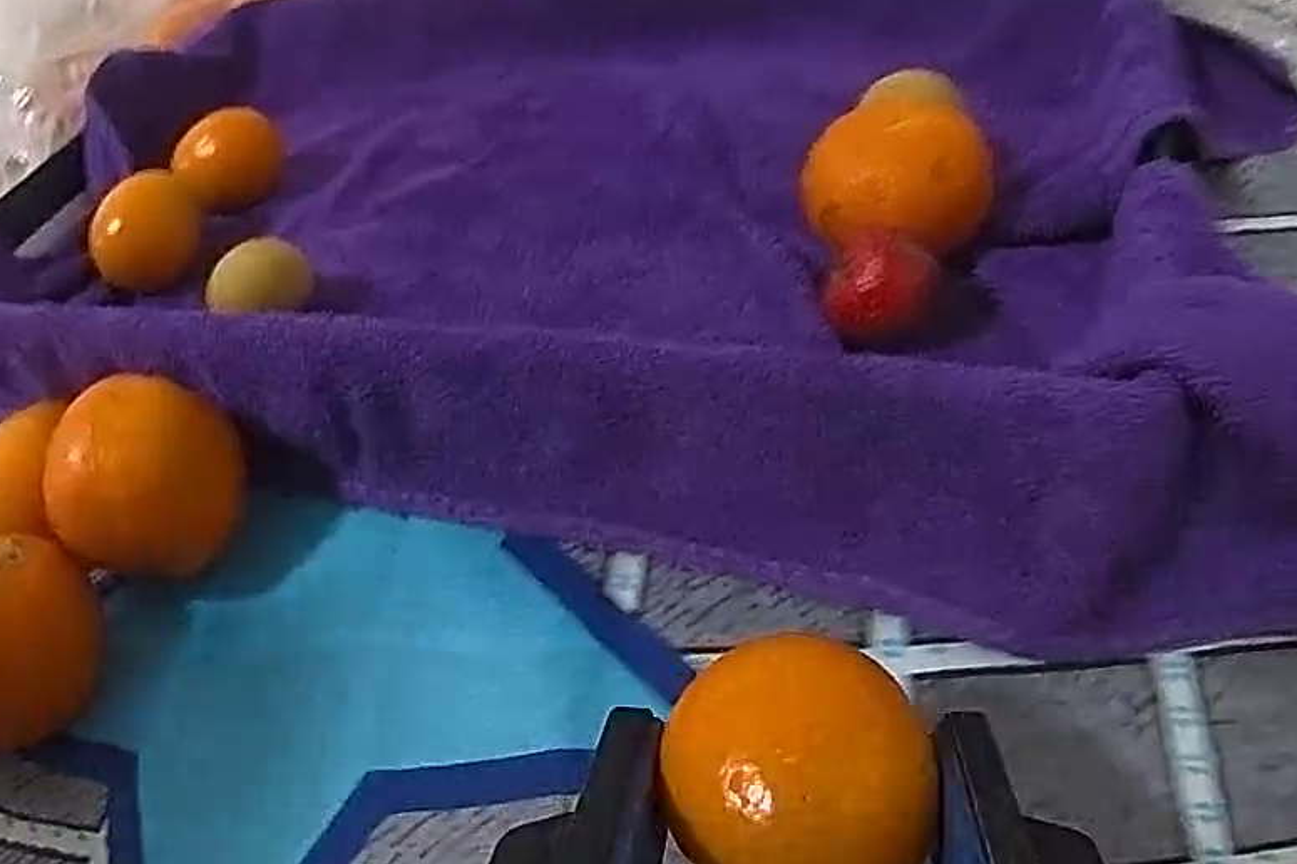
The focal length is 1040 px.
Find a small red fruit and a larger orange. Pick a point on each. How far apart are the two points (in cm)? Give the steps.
Small red fruit: at (882, 278), depth ≈ 18.5 cm
Larger orange: at (892, 166), depth ≈ 19.7 cm
Offset across the image ≈ 2.5 cm
Depth offset = 19.7 - 18.5 = 1.2 cm
Straight-line distance = √(offset across the image² + depth offset²) = √(2.5² + 1.2²) = 2.8 cm
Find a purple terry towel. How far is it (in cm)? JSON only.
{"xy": [539, 173], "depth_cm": 25.9}
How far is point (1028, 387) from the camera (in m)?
0.137
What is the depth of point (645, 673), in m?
0.154
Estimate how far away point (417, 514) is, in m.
0.179
